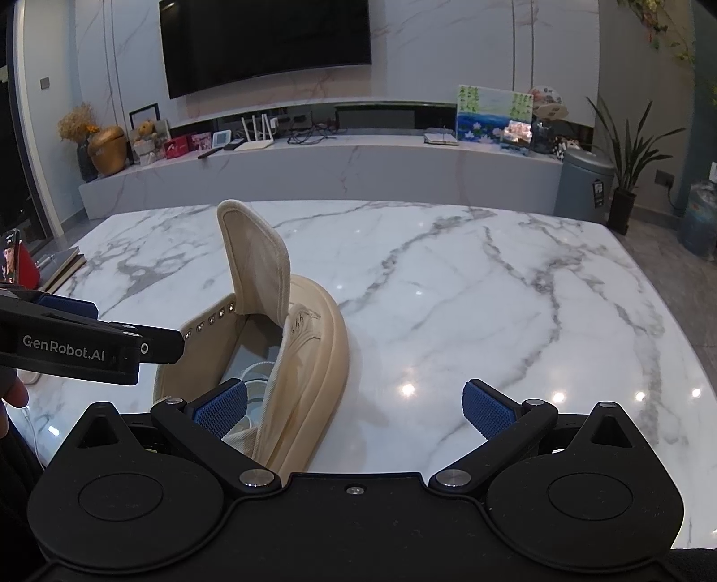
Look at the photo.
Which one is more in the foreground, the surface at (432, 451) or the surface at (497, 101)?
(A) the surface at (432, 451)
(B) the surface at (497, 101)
(A)
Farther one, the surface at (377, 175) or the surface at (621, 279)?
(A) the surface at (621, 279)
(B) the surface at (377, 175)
(B)
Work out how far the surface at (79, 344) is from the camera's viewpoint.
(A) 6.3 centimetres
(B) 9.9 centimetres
(B)
